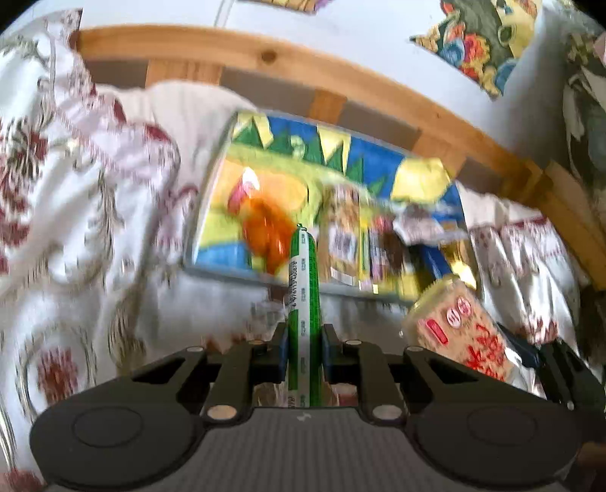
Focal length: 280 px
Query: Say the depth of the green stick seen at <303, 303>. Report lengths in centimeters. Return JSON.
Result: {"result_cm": 14.9}
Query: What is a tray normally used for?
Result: Holding or carrying items
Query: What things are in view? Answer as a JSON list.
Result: ["black gripper", "green and white stick-shaped item", "colourful tray", "small packets", "shiny orange object", "patterned white fabric", "wooden rail", "wall decorations"]
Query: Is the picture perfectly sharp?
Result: No, it's slightly blurry
